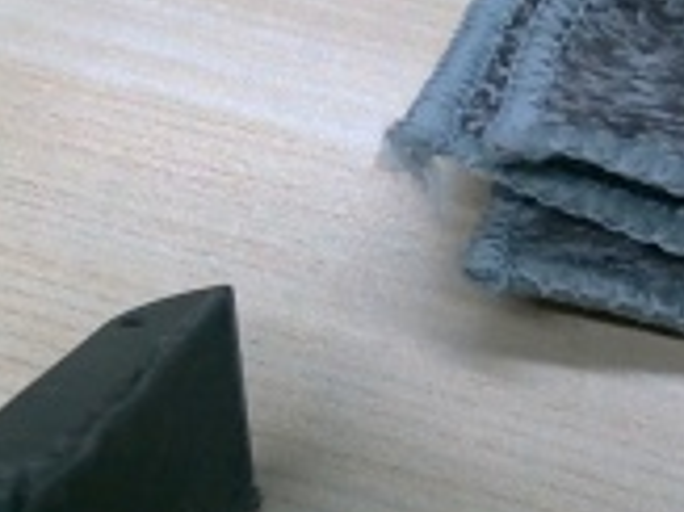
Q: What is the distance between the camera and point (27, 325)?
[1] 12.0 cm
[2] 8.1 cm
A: [1] 12.0 cm
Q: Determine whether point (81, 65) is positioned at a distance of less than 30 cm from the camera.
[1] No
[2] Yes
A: [2] Yes
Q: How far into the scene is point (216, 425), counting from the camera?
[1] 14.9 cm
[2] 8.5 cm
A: [2] 8.5 cm
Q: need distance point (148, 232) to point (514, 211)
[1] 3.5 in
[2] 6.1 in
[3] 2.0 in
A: [3] 2.0 in
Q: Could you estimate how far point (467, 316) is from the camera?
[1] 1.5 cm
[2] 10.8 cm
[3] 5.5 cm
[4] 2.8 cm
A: [2] 10.8 cm
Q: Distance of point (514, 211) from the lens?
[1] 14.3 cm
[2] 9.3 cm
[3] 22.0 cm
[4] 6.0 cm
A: [2] 9.3 cm
